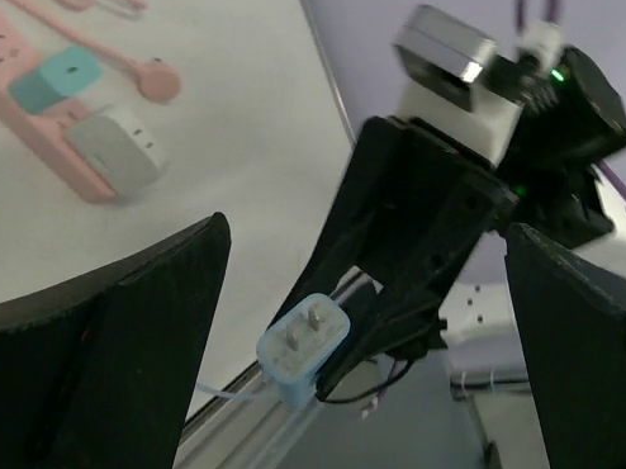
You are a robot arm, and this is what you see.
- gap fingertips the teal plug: 30.3 centimetres
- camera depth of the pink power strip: 35.0 centimetres
